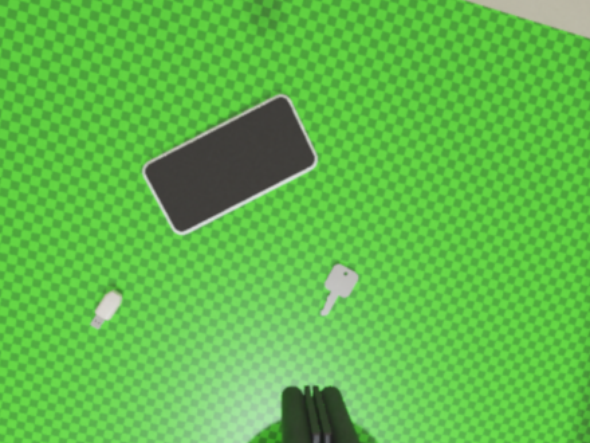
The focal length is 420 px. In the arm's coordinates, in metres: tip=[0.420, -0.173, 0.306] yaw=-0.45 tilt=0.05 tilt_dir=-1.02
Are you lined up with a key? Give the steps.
Key: at (338, 285)
Where the gripper would land: (278, 289)
Error right in the image: about 0.055 m
Error up in the image: about 0.004 m
Image right, in the arm's axes = (cos(yaw), sin(yaw)) = (cos(-0.45), sin(-0.45)) = (0.900, -0.435)
Image up, in the arm's axes = (-sin(yaw), cos(yaw)) = (0.435, 0.900)
Move = error right * image right + error up * image up = 0.055 * (0.900, -0.435) + 0.004 * (0.435, 0.900) = (0.051, -0.020) m
Goal = tip + move = (0.420, -0.173) + (0.051, -0.020) = (0.471, -0.193) m
Distance to move = sqrt(0.051^2 + (-0.020)^2) = 0.055 m
Lined up (within 0.02 m)? 0.055 >= 0.02, so no
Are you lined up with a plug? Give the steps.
Plug: at (106, 308)
Where the gripper would land: (278, 289)
Error right in the image: about -0.153 m
Error up in the image: about -0.013 m
Image right, in the arm's axes = (cos(yaw), sin(yaw)) = (cos(-0.45), sin(-0.45)) = (0.900, -0.435)
Image up, in the arm's axes = (-sin(yaw), cos(yaw)) = (0.435, 0.900)
Move = error right * image right + error up * image up = -0.153 * (0.900, -0.435) + (-0.013) * (0.435, 0.900) = (-0.143, 0.055) m
Goal = tip + move = (0.420, -0.173) + (-0.143, 0.055) = (0.277, -0.118) m
Distance to move = sqrt((-0.143)^2 + 0.055^2) = 0.153 m
Lined up (within 0.02 m)? 0.153 >= 0.02, so no
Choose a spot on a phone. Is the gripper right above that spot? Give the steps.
Phone: at (231, 164)
Where the gripper would land: (278, 289)
Error right in the image: about -0.041 m
Error up in the image: about 0.111 m
Image right, in the arm's axes = (cos(yaw), sin(yaw)) = (cos(-0.45), sin(-0.45)) = (0.900, -0.435)
Image up, in the arm's axes = (-sin(yaw), cos(yaw)) = (0.435, 0.900)
Move = error right * image right + error up * image up = -0.041 * (0.900, -0.435) + 0.111 * (0.435, 0.900) = (0.011, 0.118) m
Goal = tip + move = (0.420, -0.173) + (0.011, 0.118) = (0.431, -0.055) m
Distance to move = sqrt(0.011^2 + 0.118^2) = 0.119 m
Lined up (within 0.02 m)? 0.119 >= 0.02, so no
